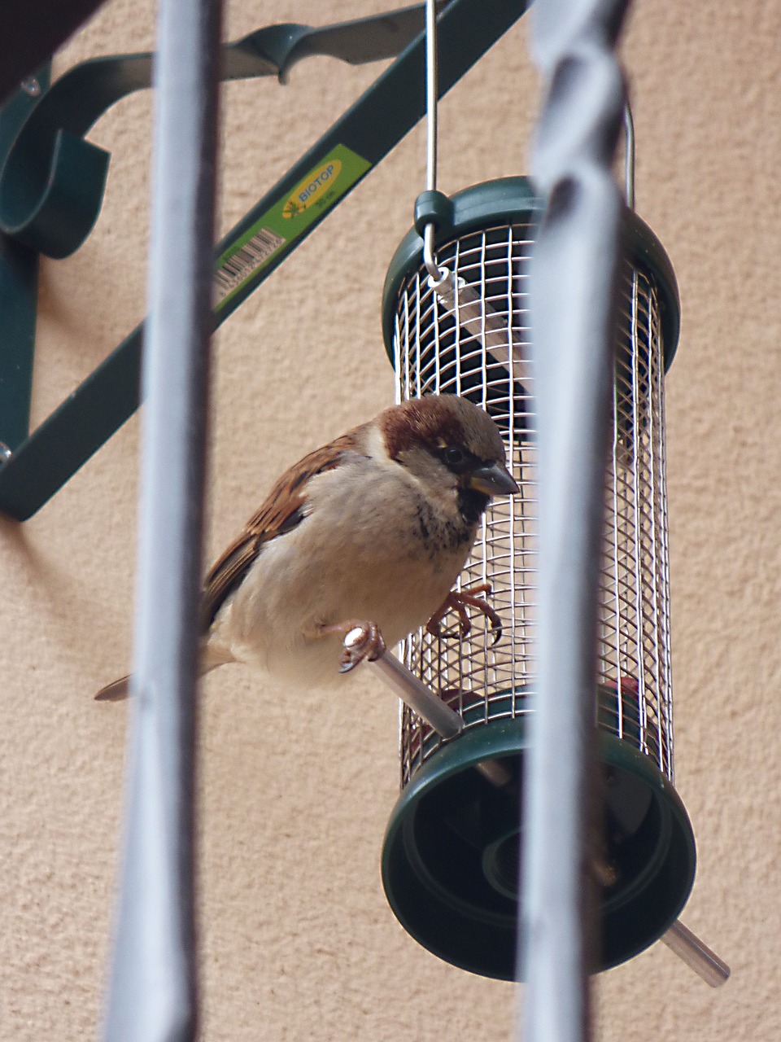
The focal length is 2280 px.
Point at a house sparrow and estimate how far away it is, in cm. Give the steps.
Pixel: (355, 545)
Edge pixels: (102, 698), (495, 426)
Size in the image = √((495 − 102)² + (698 − 426)²) = 478 px
Actual size ≈ 13.5 cm
Depth = focal length × actual size / size in the image = 2280 × 13.5 / 478 = 64.4 cm
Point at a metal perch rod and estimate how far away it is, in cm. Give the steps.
Pixel: (696, 955)
Edge pixels: (669, 929), (724, 982)
Size in the image = √((724 − 669)² + (982 − 929)²) = 76 px
Actual size ≈ 1.9 cm
Depth = focal length × actual size / size in the image = 2280 × 1.9 / 76 = 57.0 cm
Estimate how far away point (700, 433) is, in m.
0.84
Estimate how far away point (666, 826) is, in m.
0.56
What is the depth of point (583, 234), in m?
0.31
